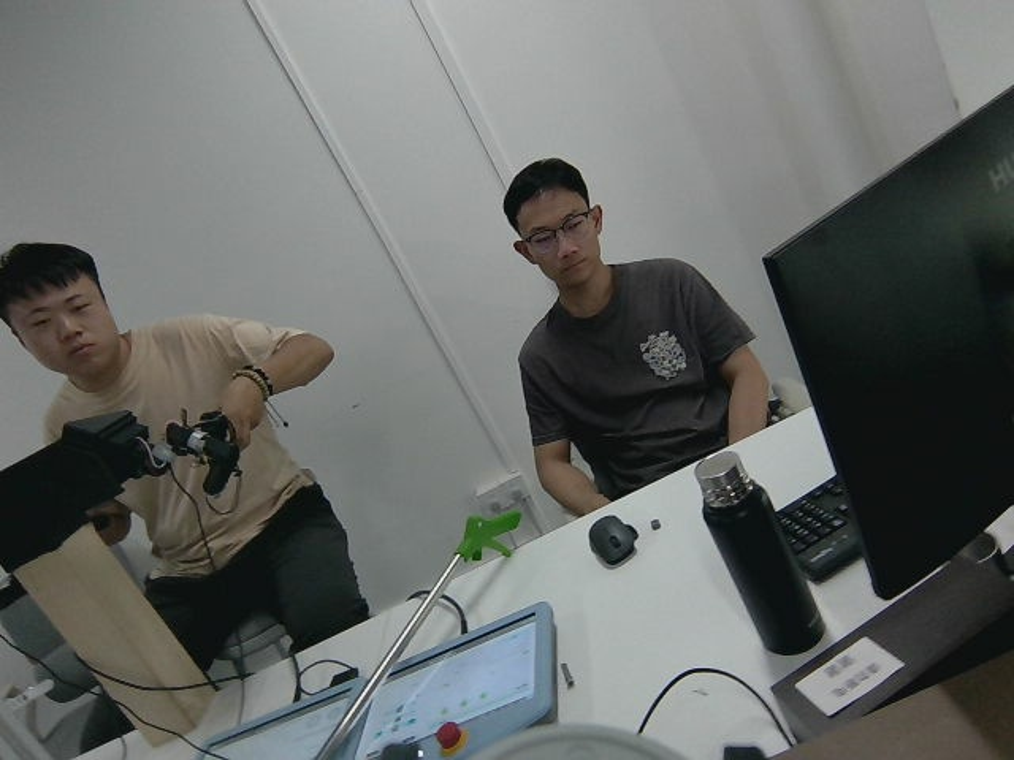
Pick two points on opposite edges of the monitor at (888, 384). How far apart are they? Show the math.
Physical size ~ 33.9 cm
Opposite edges: (888, 173), (888, 597)
Size in pixels = 597 - 173 = 424 px
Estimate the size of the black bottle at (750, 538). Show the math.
Physical size ~ 23.0 cm
Opposite edges: (711, 457), (804, 650)
Size in pixels = sqrt((804 - 711)**2 + (650 - 457)**2) = 214 px
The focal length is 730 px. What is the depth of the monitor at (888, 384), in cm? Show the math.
Depth = focal length * physical size / size in pixels = 730 * 33.9 / 424 = 58.4 cm
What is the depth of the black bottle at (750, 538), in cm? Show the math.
Depth = focal length * physical size / size in pixels = 730 * 23.0 / 214 = 78.5 cm
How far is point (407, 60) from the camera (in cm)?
219.1
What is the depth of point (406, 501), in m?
2.570
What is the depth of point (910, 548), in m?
0.598
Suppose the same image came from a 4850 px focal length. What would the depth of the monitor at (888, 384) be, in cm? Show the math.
Depth = focal length * physical size / size in pixels = 4850 * 33.9 / 424 = 387.8 cm
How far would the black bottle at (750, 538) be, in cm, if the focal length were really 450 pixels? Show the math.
Depth = focal length * physical size / size in pixels = 450 * 23.0 / 214 = 48.4 cm
